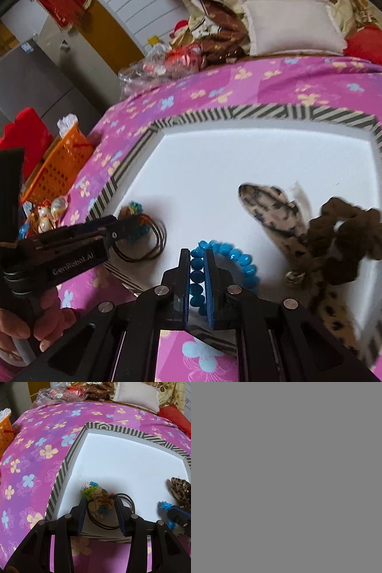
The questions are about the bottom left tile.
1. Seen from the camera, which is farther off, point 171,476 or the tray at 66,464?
point 171,476
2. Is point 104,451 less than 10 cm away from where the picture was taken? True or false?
false
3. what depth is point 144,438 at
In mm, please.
194 mm
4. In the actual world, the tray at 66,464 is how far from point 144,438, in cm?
19.6 cm
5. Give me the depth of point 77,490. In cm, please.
15.2 cm
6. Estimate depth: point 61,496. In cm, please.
14.1 cm
